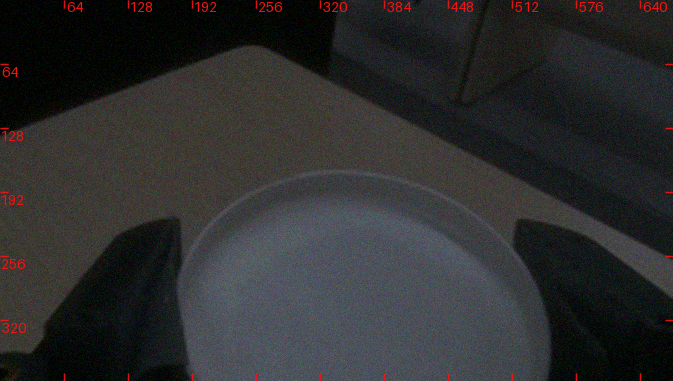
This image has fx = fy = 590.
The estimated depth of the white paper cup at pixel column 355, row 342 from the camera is 8.1 centimeters.
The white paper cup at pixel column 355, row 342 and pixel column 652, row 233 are 162.8 centimeters apart.
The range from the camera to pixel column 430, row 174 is 51.1 centimeters.
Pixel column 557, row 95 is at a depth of 198.8 centimeters.
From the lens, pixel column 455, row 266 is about 9.1 centimeters away.
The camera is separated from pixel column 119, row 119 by 51.7 centimeters.
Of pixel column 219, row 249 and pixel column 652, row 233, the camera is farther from pixel column 652, row 233.
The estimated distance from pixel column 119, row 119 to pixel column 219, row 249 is 47.0 centimeters.
